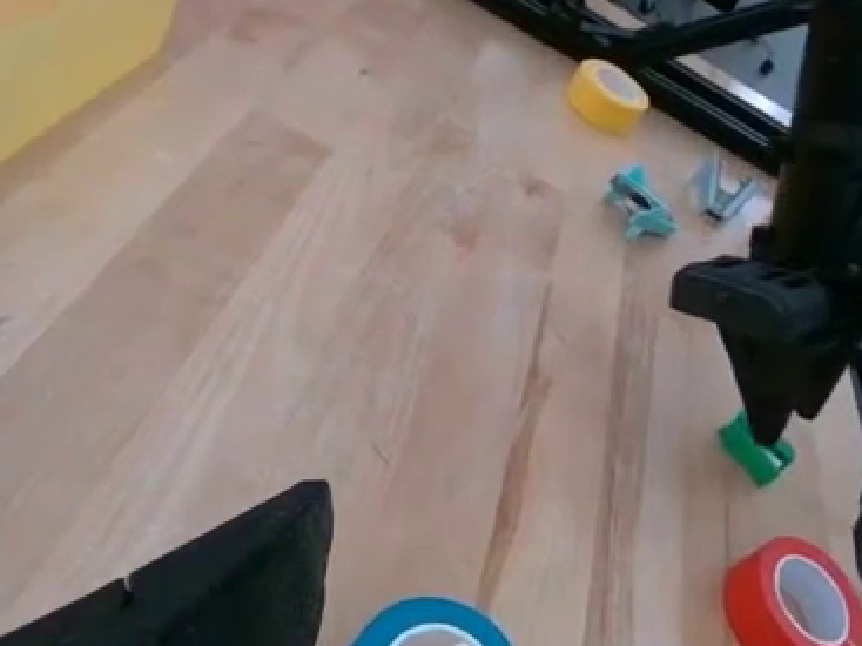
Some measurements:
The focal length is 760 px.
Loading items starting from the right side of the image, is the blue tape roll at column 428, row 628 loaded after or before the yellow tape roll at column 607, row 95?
after

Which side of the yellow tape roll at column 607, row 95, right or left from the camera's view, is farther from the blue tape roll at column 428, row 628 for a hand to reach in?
right

